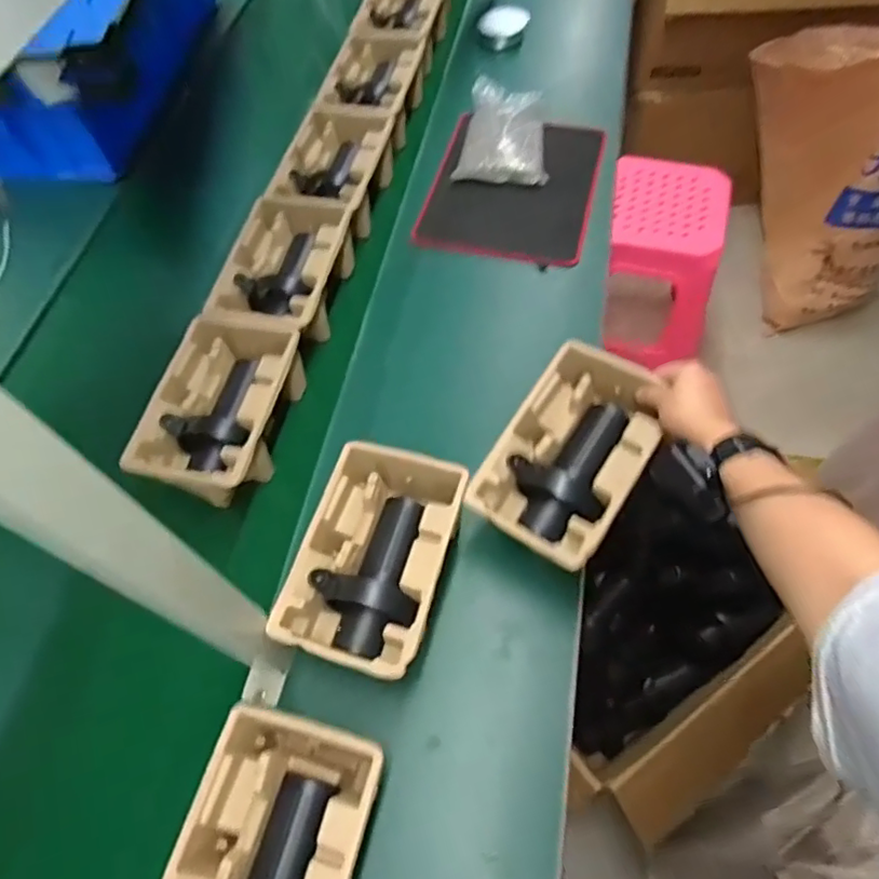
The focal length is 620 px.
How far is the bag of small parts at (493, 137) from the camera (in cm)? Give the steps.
Endpoints: (485, 76), (485, 183)
True size ≈ 18.5 cm
Apparent size = 183 - 76 = 107 px
Distance from the camera = focal length · true size / apparent size = 620 · 18.5 / 107 = 107.2 cm
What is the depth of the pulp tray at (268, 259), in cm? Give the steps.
Endpoints: (345, 206), (308, 337)
True size ≈ 19.6 cm
Apparent size = √((345 - 308)² + (337 - 206)²) = 136 px
Distance from the camera = focal length · true size / apparent size = 620 · 19.6 / 136 = 89.4 cm
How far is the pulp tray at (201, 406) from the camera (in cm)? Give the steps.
Endpoints: (284, 326), (214, 507)
True size ≈ 24.7 cm
Apparent size = √((284 - 214)² + (507 - 326)²) = 194 px
Distance from the camera = focal length · true size / apparent size = 620 · 24.7 / 194 = 78.9 cm
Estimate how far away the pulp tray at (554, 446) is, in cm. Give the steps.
Endpoints: (630, 361), (518, 542)
True size ≈ 23.0 cm
Apparent size = √((630 - 518)² + (542 - 361)²) = 213 px
Distance from the camera = focal length · true size / apparent size = 620 · 23.0 / 213 = 66.9 cm
